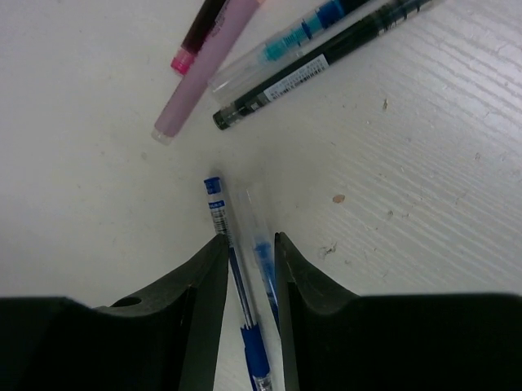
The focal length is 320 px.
**A horizontal line sweeps up the photo from the bottom edge. Which of the blue pen @ column 258, row 366 or the pink pen @ column 238, row 11 does it touch first?**
The blue pen

**Discarding the one that sits higher in the picture, which of the blue pen @ column 258, row 366 or the pink cap @ column 182, row 63 is kept?**
The blue pen

